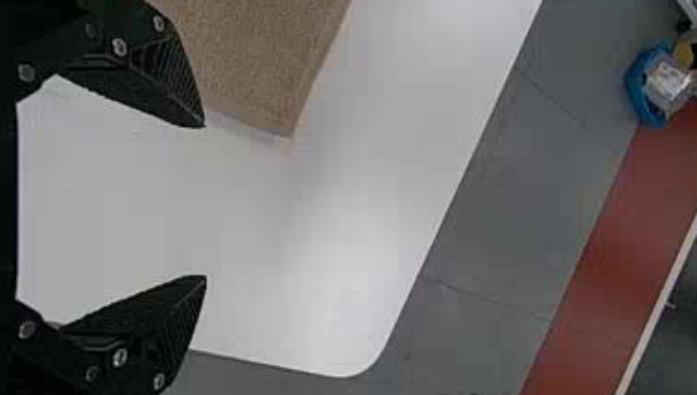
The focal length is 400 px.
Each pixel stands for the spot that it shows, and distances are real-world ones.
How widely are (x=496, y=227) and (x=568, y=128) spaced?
20.44 inches

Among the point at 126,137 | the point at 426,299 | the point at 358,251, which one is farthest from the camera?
the point at 426,299

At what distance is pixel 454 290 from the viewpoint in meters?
1.526

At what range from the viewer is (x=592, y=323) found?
78.79 inches

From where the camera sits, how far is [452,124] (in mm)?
371

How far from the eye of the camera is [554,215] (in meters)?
1.691

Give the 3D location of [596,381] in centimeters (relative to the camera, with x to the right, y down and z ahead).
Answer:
(134.6, 99.7, 213.3)

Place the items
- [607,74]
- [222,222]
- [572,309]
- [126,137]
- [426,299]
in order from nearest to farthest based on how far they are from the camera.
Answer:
[126,137] → [222,222] → [426,299] → [607,74] → [572,309]

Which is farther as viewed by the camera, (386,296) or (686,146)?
(686,146)

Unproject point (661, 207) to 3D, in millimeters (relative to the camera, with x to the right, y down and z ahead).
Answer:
(1634, 53, 2055)

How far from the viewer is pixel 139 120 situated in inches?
10.32

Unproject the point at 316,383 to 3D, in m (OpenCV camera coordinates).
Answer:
(-0.109, 0.624, 1.340)

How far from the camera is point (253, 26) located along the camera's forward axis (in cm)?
27.5

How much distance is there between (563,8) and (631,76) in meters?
0.500

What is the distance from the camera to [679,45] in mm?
1793

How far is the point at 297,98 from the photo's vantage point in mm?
298

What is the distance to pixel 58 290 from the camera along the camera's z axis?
0.261m

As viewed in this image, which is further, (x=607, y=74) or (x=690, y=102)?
(x=690, y=102)

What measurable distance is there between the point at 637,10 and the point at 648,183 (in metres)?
0.826

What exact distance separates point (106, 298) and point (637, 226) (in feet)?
7.763

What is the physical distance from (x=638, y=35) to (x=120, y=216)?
213.0 cm

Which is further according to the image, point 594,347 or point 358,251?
point 594,347

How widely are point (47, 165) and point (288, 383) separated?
1.217m
